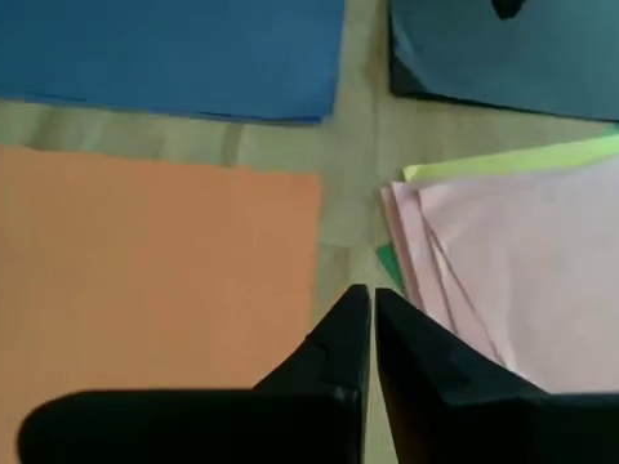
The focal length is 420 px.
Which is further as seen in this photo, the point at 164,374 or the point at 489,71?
the point at 489,71

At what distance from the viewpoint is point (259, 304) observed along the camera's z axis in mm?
224

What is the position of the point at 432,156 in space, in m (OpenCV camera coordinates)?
(0.083, -0.051, 0.275)

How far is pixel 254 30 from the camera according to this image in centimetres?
32.1

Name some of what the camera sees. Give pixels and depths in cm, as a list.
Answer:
- pink lot [566, 272]: 24.4 cm

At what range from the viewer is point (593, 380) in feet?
0.71

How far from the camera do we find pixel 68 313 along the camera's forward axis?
217 millimetres

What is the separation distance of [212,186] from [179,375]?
0.359 feet

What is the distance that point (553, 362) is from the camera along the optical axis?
21.9cm

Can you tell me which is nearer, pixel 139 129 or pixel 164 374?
pixel 164 374

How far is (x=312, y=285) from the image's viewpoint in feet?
0.76

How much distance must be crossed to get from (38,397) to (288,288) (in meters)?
0.13

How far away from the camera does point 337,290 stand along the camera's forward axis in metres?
0.23

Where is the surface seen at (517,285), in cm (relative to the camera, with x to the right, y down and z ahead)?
(12.3, 3.2, 23.8)

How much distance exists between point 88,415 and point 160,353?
0.627 ft

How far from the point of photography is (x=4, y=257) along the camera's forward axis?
229 millimetres

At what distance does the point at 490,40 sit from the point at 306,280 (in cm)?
25.8
